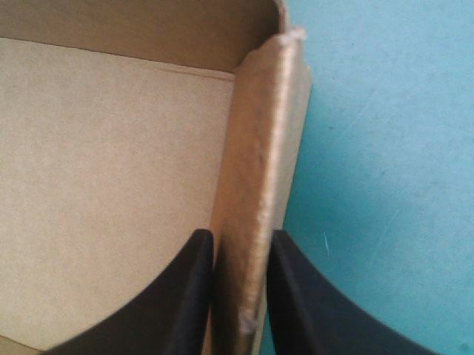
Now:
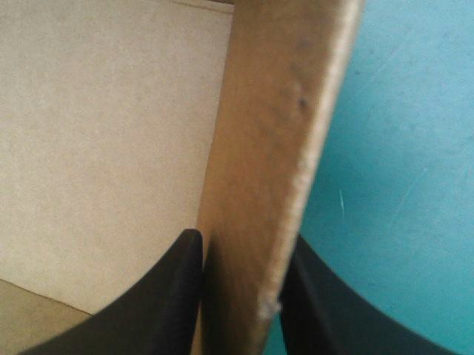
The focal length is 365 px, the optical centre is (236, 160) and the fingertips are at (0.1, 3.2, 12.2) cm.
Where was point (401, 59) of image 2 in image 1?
[368, 116]
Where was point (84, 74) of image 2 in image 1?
[84, 133]
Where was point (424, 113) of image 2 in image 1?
[391, 161]
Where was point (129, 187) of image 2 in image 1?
[124, 235]
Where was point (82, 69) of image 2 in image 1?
[82, 129]
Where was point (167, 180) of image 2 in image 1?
[160, 226]
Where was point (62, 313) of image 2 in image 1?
out of view
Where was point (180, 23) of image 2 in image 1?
[168, 86]
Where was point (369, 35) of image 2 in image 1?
[340, 97]
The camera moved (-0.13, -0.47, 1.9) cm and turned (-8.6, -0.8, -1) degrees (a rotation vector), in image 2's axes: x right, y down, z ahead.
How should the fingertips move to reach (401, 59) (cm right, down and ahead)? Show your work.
In image 1: (368, 116)
Lens distortion: small
Corrected for the turn = (368, 116) rotated by (8.6, 0.8, 1) degrees = (379, 61)
Shift in x = 379 − 401 = -22 px
Pixels from centre = 379 − 236 = 143 px
Depth = (focal length × move right − pixels from centre × move ahead) ÷ shift = (365 × (-0.13) − 143 × 1.9) ÷ (-22) = (-47.45 − 271.7) ÷ (-22) = -319.15 ÷ (-22) = 14.5 cm
Right of the camera = (x − centre x) × depth ÷ focal length = (401 − 236) × 14.5 ÷ 365 = 6.6 cm
Down from the camera = (y − centre y) × depth ÷ focal length = (59 − 160) × 14.5 ÷ 365 = -4.0 cm
From the fingertips = (right, down, depth) − fingertips = (6.6, -4.0, 14.5) − (0.1, 3.2, 12.2) = (6.5, -7.2, 2.3) cm
Is that point where the fingertips would close? no
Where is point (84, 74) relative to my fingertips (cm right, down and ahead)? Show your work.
In image 1: (84, 133)
Lens distortion: too large to triangulate
Depth ≈ 18.1 cm
Right of the camera ≈ -7.4 cm
Down from the camera ≈ -4.2 cm
From the fingertips = (right, down, depth) − fingertips = (-7.4, -4.2, 18.1) − (0.1, 3.2, 12.2) = (-7.5, -7.4, 5.9) cm
Is that point where the fingertips would close? no
